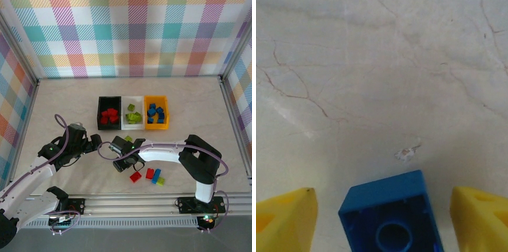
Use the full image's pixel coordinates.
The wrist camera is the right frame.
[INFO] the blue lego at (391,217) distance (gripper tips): 1.1 cm
